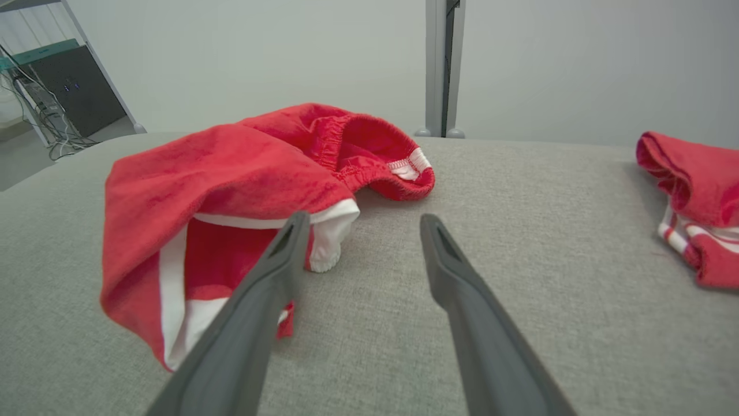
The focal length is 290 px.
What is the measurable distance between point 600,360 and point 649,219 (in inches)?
5.09

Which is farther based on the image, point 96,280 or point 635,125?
point 635,125

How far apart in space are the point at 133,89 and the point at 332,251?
107.0 cm

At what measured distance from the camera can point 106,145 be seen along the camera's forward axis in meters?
0.495

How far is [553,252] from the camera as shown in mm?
181

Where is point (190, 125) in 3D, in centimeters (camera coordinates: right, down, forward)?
(-55.2, -24.1, 86.7)

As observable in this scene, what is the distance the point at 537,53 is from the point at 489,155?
33.3 centimetres

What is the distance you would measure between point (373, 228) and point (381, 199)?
0.037 m

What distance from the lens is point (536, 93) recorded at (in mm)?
529

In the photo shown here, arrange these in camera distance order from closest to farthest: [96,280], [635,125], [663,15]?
[96,280] → [663,15] → [635,125]

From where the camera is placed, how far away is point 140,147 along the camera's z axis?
1.430 feet

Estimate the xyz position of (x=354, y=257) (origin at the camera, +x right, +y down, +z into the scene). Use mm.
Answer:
(-9, 38, 194)

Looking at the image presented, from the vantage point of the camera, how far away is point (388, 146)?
24.8 centimetres

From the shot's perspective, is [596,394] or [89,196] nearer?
[596,394]

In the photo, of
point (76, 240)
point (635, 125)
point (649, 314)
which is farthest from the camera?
point (635, 125)

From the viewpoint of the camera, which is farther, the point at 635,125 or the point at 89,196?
the point at 635,125

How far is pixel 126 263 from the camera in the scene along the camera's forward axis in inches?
4.50

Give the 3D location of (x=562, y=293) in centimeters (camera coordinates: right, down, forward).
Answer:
(11.1, 5.2, 15.8)

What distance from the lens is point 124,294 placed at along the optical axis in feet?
0.404

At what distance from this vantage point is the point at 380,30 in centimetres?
54.5

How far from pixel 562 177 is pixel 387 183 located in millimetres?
163

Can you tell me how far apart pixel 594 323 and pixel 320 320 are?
5.76 inches

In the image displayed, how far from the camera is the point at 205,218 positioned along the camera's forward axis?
12.9 cm
